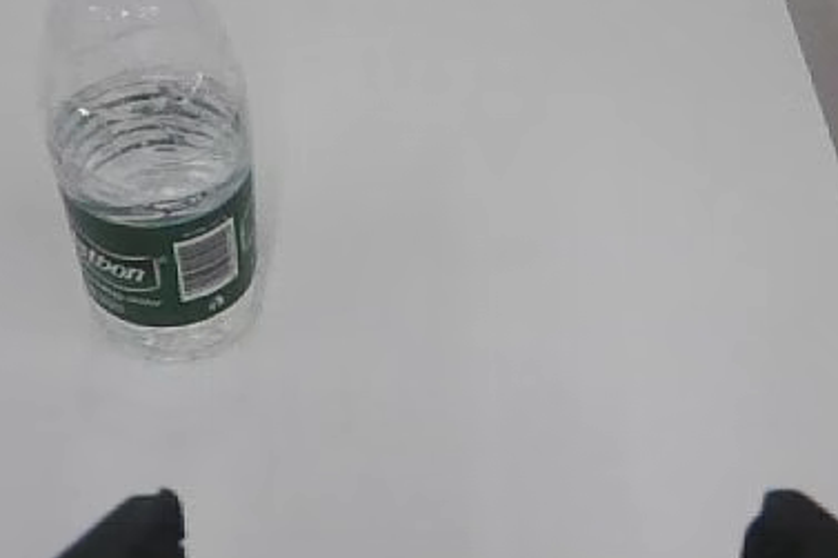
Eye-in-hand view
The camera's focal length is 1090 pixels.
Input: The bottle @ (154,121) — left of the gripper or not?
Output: yes
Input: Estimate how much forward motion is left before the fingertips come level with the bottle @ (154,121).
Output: 0.21 m
